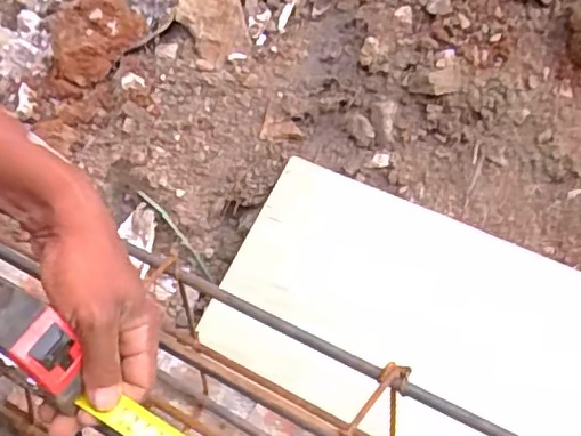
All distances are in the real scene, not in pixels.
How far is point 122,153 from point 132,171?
0.04 m

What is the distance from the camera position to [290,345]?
2.388ft

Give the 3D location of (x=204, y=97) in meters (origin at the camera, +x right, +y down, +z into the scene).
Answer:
(-0.106, -0.147, 0.848)

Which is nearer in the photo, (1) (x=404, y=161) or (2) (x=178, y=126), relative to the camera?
(1) (x=404, y=161)

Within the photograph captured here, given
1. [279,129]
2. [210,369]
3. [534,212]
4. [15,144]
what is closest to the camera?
[15,144]

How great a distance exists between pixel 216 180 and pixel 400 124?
224 mm

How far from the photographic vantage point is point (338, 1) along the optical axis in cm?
82.8

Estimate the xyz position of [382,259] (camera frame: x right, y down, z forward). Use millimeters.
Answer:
(99, 45, 736)

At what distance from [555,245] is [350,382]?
0.821 ft

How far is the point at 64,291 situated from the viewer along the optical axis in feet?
1.39

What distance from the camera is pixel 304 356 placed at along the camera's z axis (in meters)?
0.72

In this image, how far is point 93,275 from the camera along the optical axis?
1.418 feet

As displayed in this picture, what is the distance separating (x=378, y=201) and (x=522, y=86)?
18.6 cm

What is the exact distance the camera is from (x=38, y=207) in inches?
16.70

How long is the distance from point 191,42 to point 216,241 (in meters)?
0.27

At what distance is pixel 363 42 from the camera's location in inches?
30.21

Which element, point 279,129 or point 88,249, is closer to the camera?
point 88,249

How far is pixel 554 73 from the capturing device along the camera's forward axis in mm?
711

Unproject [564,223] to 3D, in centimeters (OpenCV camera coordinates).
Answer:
(27.8, 0.6, 70.4)

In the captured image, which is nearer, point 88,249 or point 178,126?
point 88,249

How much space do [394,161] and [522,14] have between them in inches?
7.81

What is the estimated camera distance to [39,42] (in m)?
1.03

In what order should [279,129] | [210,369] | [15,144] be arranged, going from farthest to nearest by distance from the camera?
[279,129], [210,369], [15,144]
